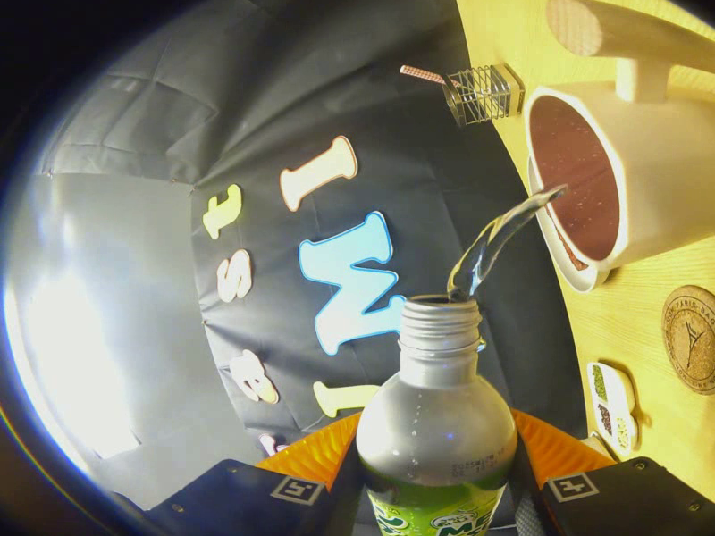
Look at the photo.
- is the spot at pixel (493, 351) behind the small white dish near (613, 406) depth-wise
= yes
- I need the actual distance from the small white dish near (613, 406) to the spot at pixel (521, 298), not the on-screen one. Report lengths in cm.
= 36.7
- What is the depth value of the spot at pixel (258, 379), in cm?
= 93.7
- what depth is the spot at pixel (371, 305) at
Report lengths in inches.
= 28.5
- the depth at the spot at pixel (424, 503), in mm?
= 74
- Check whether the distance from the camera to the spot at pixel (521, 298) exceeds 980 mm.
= no
